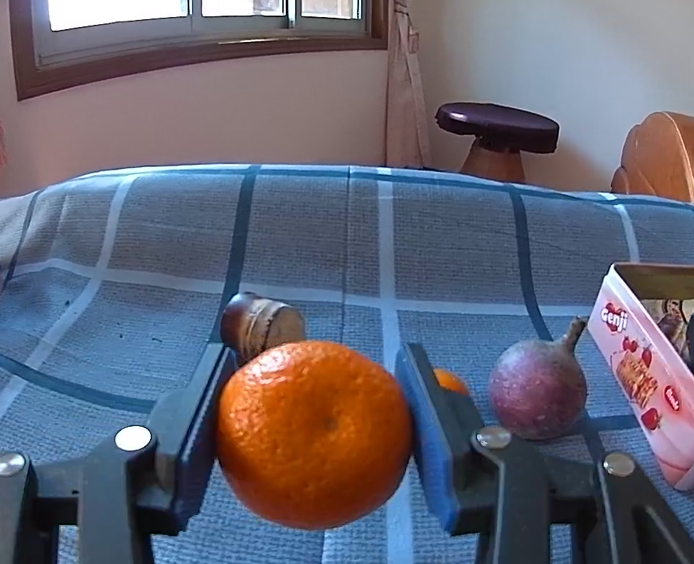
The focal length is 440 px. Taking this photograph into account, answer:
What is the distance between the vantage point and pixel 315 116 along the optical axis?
1752 millimetres

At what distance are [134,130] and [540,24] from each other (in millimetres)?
2069

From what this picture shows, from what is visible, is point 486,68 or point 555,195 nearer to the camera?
point 555,195

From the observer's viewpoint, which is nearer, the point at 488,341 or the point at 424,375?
the point at 424,375

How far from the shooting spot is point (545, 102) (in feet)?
6.797

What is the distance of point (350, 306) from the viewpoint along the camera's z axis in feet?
0.921

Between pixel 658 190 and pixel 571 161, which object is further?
pixel 571 161

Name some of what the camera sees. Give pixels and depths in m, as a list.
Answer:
- dimpled tangerine (314, 432): 0.087 m
- purple passion fruit (538, 390): 0.178 m
- pink tin (647, 385): 0.196 m

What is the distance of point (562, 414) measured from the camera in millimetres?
177

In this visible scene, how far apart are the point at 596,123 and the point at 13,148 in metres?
2.534

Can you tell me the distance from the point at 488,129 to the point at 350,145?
687 mm

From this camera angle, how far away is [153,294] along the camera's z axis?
0.911 feet

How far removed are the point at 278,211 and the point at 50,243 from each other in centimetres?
19.2

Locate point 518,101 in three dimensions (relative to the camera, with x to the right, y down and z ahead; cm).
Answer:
(97.6, -98.3, 215.1)

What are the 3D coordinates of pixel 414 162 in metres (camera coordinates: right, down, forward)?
(0.385, -0.667, 2.371)

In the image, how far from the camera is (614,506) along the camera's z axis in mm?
59

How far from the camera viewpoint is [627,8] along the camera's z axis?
1.569 m

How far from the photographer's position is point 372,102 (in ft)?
6.939
